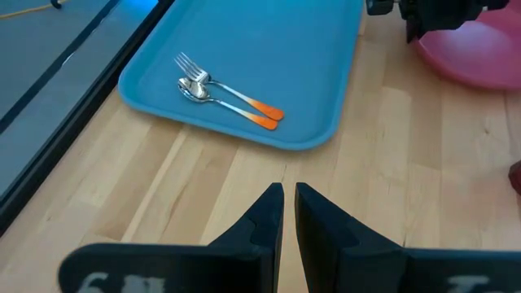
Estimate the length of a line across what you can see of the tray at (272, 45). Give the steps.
Actual size ≈ 34.6 cm
Edges: (147, 38), (347, 79)
Size in pixels = √((347 − 147)² + (79 − 38)²) = 204 px
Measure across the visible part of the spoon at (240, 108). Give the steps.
Actual size ≈ 16.9 cm
Edges: (177, 84), (277, 123)
Size in pixels = √((277 − 177)² + (123 − 84)²) = 107 px
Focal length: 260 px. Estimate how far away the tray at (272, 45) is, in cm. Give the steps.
Distance = focal length × actual size ÷ size in pixels = 260 × 34.6 ÷ 204 = 44.1 cm
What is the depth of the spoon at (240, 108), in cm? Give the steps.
Distance = focal length × actual size ÷ size in pixels = 260 × 16.9 ÷ 107 = 41.1 cm
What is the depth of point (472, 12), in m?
0.330
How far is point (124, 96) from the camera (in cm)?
39.9
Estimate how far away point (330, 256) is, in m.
0.064
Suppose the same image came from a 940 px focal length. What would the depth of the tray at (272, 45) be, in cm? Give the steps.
Distance = focal length × actual size ÷ size in pixels = 940 × 34.6 ÷ 204 = 159.4 cm
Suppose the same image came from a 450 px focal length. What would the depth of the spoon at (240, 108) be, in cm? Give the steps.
Distance = focal length × actual size ÷ size in pixels = 450 × 16.9 ÷ 107 = 71.1 cm
